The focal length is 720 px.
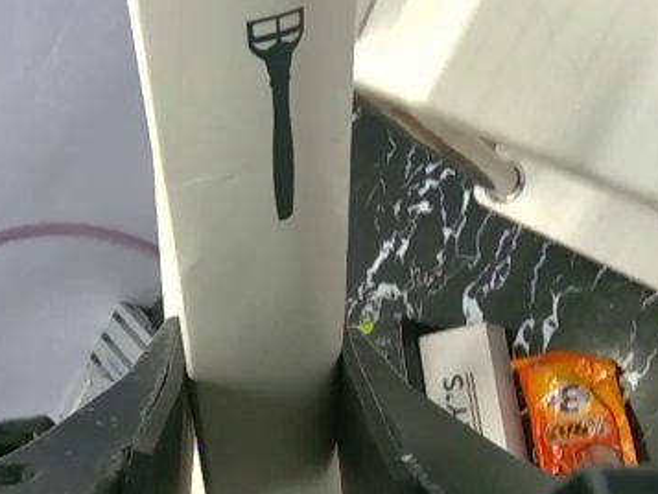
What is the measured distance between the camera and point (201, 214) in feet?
0.324

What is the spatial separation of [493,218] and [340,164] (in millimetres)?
502

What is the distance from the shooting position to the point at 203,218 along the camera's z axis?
9.9cm

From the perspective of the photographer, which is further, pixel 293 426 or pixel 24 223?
pixel 24 223

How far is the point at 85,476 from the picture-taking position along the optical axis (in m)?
0.070

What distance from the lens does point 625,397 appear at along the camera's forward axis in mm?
499

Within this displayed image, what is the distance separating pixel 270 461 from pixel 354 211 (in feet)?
1.793

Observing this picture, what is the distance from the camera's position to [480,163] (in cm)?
46.5

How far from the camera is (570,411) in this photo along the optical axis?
50.3 cm

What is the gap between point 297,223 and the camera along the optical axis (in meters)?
0.104

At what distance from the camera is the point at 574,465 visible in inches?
19.56

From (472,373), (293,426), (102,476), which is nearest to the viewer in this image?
(102,476)

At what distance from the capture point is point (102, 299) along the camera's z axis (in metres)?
0.814

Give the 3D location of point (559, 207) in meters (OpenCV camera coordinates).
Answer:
(0.152, -0.026, 0.489)

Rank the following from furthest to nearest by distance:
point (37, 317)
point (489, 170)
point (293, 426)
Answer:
point (37, 317) → point (489, 170) → point (293, 426)

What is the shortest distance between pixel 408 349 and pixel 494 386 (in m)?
0.070

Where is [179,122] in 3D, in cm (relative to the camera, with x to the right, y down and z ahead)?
(-1.9, -1.6, 9.0)

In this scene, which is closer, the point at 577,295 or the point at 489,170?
the point at 489,170

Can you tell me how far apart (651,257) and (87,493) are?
44.3 cm

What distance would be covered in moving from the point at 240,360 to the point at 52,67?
61.3cm

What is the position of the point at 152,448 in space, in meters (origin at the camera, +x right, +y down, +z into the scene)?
(-0.020, 0.023, 0.081)

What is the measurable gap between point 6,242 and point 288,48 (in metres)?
0.690
